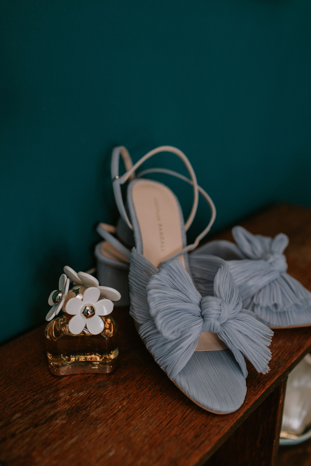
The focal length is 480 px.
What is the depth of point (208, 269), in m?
0.48
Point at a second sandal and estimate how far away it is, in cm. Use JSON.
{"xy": [180, 306], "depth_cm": 38.1}
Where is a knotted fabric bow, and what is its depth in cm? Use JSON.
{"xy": [192, 315], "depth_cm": 38.5}
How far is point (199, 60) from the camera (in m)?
0.56
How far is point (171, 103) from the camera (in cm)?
55.0
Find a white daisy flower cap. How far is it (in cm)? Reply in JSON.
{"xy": [88, 311], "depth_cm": 37.7}
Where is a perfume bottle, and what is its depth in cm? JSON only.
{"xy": [81, 326], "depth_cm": 37.4}
